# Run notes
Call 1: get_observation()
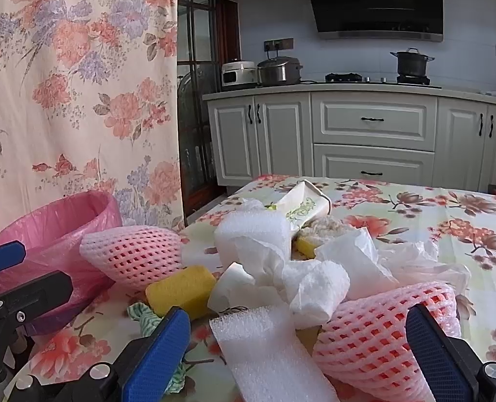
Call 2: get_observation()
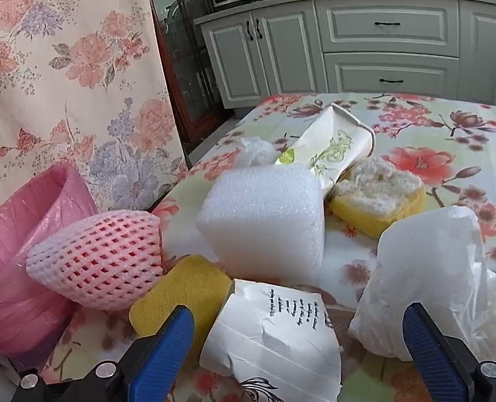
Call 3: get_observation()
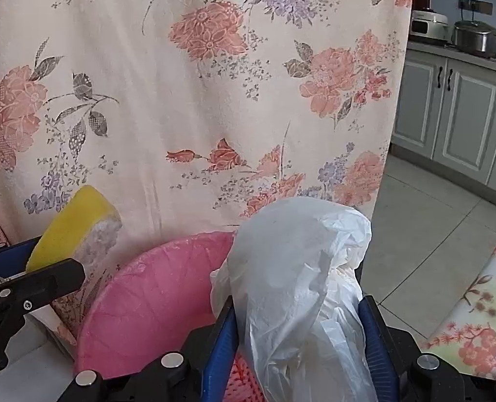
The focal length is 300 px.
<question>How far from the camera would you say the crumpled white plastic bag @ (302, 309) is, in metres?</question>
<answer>Approximately 0.09 m</answer>
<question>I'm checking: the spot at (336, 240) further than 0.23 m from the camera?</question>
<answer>No</answer>
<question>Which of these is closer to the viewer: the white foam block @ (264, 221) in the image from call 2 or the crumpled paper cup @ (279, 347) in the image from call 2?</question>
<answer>The crumpled paper cup</answer>
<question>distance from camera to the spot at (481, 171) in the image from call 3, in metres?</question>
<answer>Approximately 1.27 m</answer>
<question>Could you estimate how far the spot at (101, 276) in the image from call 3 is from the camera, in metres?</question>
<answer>Approximately 0.32 m</answer>
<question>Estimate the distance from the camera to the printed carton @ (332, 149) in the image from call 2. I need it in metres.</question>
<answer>Approximately 0.23 m</answer>
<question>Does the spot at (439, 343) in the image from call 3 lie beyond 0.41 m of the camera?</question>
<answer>No</answer>
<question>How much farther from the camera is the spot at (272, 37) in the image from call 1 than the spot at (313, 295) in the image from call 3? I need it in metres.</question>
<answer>2.10 m</answer>
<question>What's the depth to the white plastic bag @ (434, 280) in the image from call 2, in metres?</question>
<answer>Approximately 0.10 m</answer>
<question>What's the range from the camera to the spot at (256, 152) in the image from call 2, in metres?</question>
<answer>Approximately 0.25 m</answer>
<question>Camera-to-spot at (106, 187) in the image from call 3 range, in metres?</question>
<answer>Approximately 0.32 m</answer>
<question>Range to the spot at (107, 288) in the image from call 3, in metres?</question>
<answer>Approximately 0.27 m</answer>
